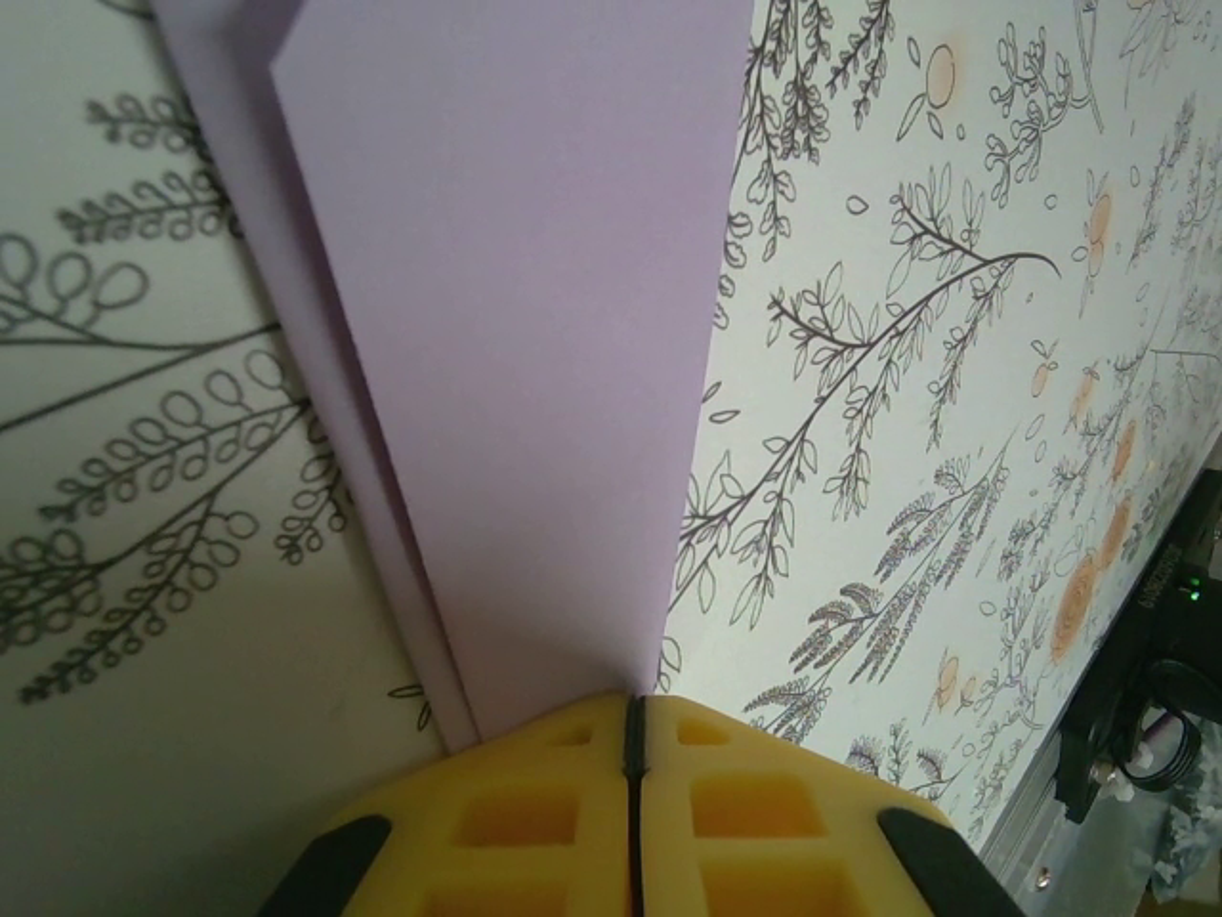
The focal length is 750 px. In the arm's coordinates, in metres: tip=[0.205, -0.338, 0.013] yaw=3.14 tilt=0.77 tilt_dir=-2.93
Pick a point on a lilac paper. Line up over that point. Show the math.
Lilac paper: pixel (516, 161)
Spot straight below the gripper: (621, 724)
Error right in the image ≈ -0.016 m
Error up in the image ≈ 0.066 m
Image right, in the arm's axes = (cos(yaw), sin(yaw)) = (cos(3.14), sin(3.14)) = (-1.000, 0.002)
Image up, in the arm's axes = (-sin(yaw), cos(yaw)) = (-0.002, -1.000)
Move = error right × image right + error up × image up = -0.016 × (-1.000, 0.002) + 0.066 × (-0.002, -1.000) = (0.016, -0.066) m
Target = tip + move = (0.205, -0.338) + (0.016, -0.066) = (0.221, -0.404) m
Distance to move = √(0.016² + (-0.066)²) = 0.068 m
Already lined up (within 0.02 m)? 0.068 ≥ 0.02, so no
